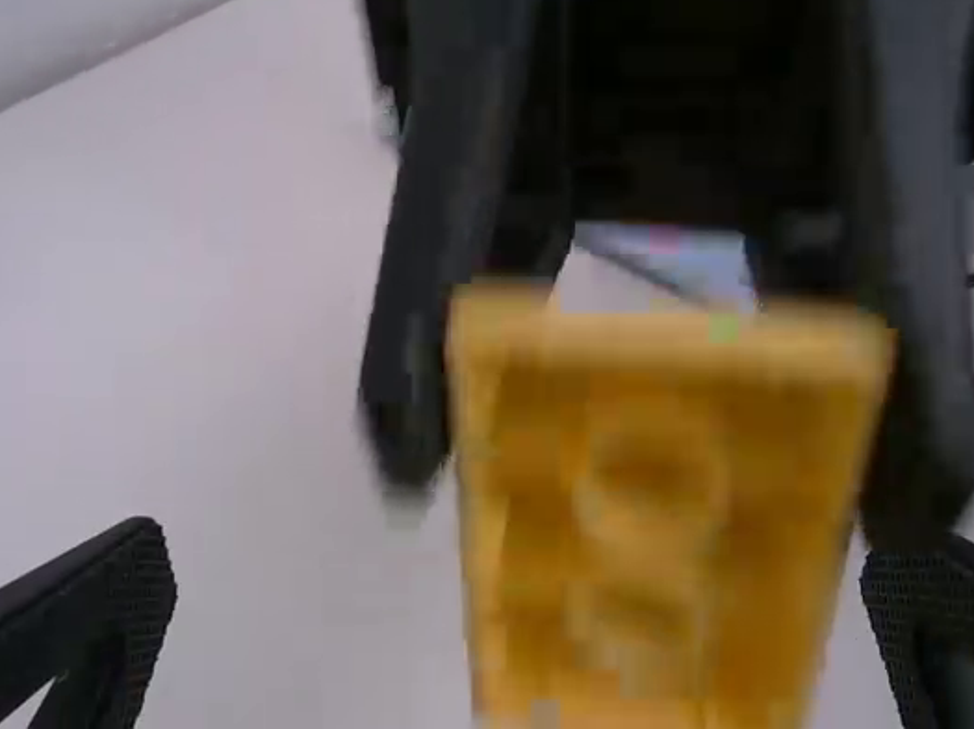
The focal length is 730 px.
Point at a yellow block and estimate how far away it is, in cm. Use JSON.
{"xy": [661, 525], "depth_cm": 5.7}
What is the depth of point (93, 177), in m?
0.411
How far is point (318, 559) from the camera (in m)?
0.304
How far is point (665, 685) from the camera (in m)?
0.065
